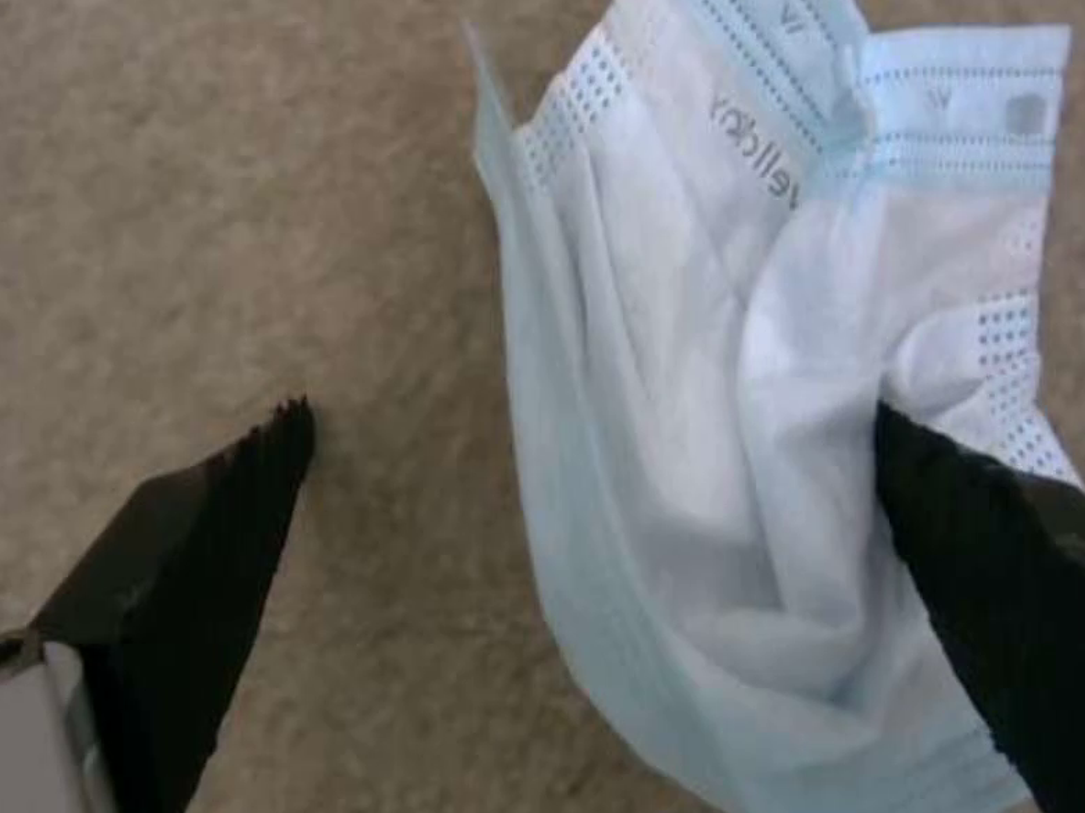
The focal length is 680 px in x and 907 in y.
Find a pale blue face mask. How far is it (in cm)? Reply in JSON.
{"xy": [747, 391], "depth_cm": 11.6}
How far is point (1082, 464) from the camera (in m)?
0.115
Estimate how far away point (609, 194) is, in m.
0.120
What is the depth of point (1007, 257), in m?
0.118
